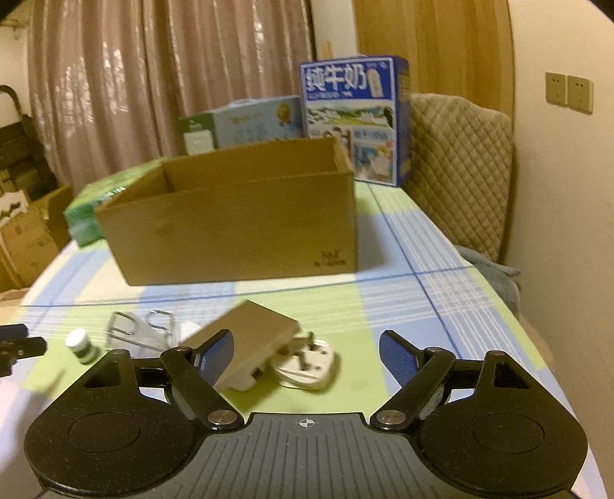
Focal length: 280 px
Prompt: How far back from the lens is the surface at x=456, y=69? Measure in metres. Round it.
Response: 0.55

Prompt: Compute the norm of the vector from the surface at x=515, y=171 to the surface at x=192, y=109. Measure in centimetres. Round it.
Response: 146

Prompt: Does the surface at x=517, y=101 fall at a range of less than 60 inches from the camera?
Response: Yes

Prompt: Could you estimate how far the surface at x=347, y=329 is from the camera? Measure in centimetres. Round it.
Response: 28

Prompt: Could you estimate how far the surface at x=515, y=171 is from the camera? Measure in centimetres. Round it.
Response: 68

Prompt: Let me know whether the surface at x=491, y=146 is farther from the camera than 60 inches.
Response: No

